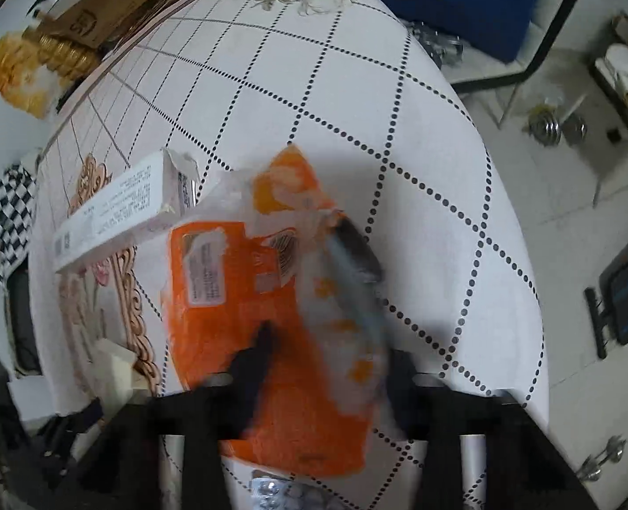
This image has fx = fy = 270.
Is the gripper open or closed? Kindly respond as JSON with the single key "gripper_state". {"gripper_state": "open"}
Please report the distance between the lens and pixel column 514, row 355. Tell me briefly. Around 109 millimetres.
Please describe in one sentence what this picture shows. The picture shows a white tablecloth with a dotted grid pattern on which an orange and clear plastic packet and a white box are lying, with dark gripper fingers in the foreground and dumbbells on the floor beyond the table.
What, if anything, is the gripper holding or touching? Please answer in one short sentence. The gripper does not appear to be holding anything, although its fingers are positioned over an orange plastic packet.
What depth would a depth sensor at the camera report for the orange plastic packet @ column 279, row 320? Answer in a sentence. I'd say 120 millimetres.
